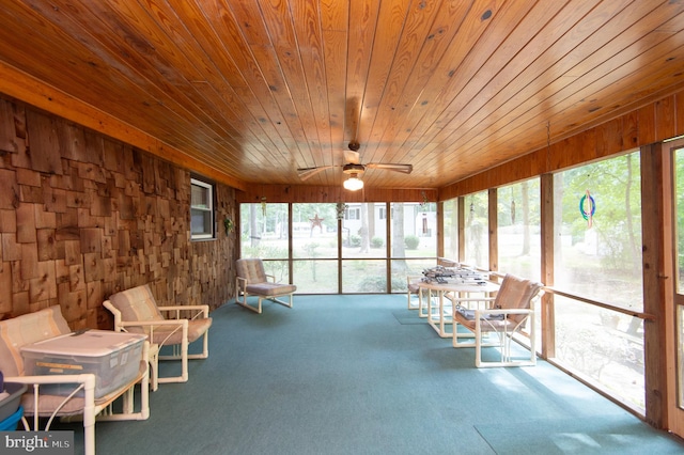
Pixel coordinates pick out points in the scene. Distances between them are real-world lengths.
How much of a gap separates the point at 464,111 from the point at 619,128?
130cm

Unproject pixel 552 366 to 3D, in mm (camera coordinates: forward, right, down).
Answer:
(3148, 2244, 1490)

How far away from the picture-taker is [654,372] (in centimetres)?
219

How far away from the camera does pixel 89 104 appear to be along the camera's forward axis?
2.35 meters

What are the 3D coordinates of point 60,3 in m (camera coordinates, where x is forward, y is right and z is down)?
(1.24, -1.19, -0.94)

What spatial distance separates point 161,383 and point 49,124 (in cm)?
237

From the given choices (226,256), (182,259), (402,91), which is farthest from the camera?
(226,256)

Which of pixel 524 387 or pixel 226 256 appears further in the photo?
pixel 226 256

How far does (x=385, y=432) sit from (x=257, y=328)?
2745 millimetres

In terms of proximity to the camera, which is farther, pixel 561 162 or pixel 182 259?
pixel 182 259

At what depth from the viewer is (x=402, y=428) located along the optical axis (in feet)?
7.07

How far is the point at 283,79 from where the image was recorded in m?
1.85

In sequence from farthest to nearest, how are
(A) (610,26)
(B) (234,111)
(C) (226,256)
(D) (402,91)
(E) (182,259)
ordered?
(C) (226,256) > (E) (182,259) > (B) (234,111) > (D) (402,91) > (A) (610,26)

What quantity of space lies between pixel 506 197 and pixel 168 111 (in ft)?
14.2

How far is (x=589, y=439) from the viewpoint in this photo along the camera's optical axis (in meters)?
2.04

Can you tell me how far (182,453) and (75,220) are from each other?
198 cm

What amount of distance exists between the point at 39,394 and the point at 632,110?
177 inches

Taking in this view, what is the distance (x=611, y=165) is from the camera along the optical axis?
2643 mm

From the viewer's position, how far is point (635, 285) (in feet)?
7.93

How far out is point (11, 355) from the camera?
5.83ft

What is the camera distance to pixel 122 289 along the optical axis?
2.96 metres

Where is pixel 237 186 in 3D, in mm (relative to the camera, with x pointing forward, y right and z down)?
(5906, -2089, -825)
